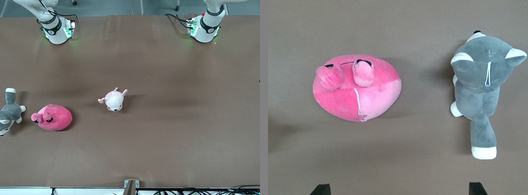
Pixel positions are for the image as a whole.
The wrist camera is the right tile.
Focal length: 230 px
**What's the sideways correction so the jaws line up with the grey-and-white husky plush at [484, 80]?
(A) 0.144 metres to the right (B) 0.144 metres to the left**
A

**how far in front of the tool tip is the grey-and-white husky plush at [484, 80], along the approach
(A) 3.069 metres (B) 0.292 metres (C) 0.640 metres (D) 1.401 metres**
B

